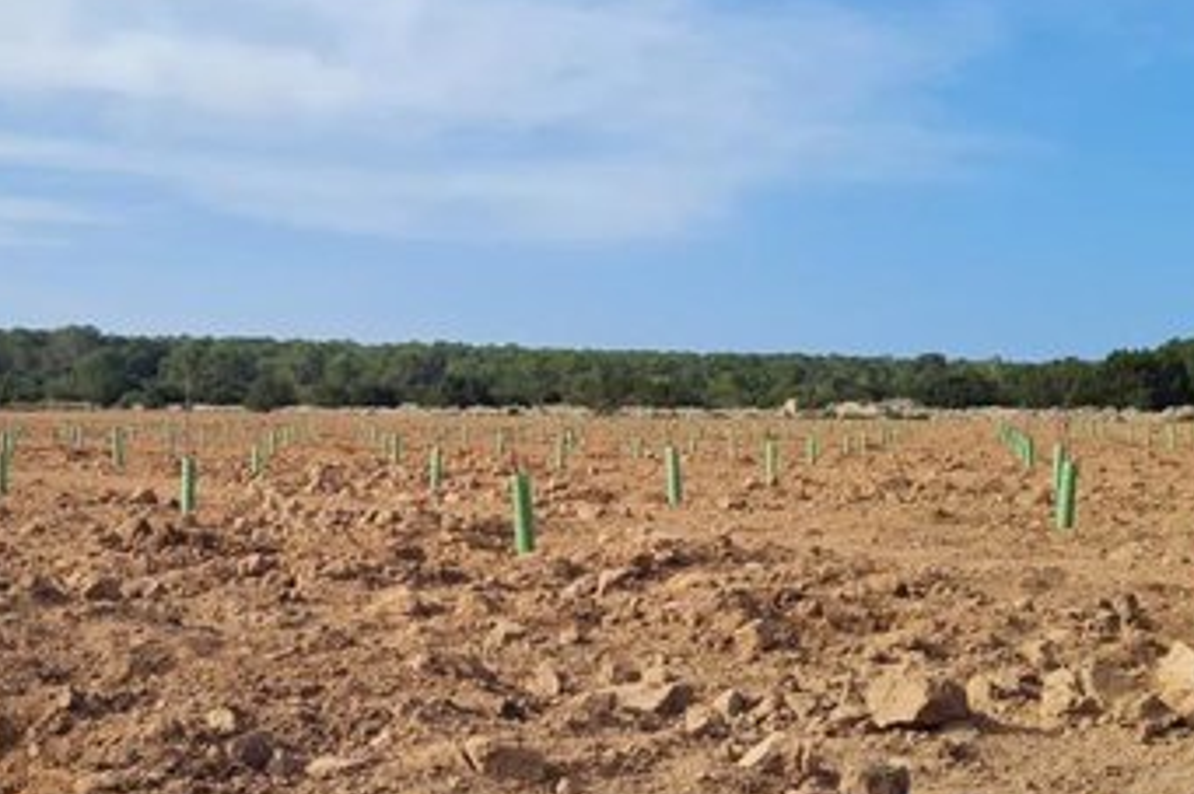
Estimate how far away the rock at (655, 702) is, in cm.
664.1
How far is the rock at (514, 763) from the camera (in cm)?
574.2
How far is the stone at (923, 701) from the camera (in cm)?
635.5
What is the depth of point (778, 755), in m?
5.66
